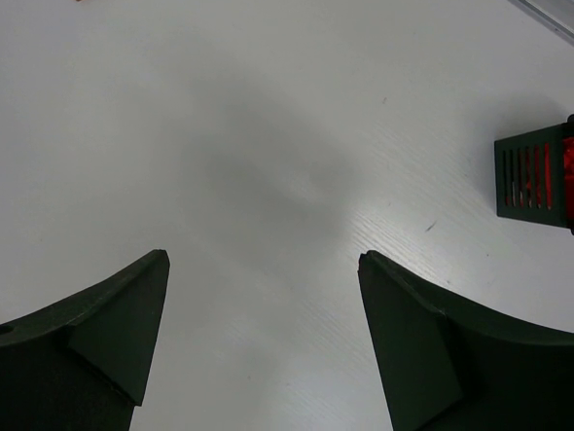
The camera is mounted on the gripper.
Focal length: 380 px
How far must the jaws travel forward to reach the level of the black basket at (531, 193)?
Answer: 12.2 centimetres
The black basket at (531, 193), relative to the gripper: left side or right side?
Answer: right
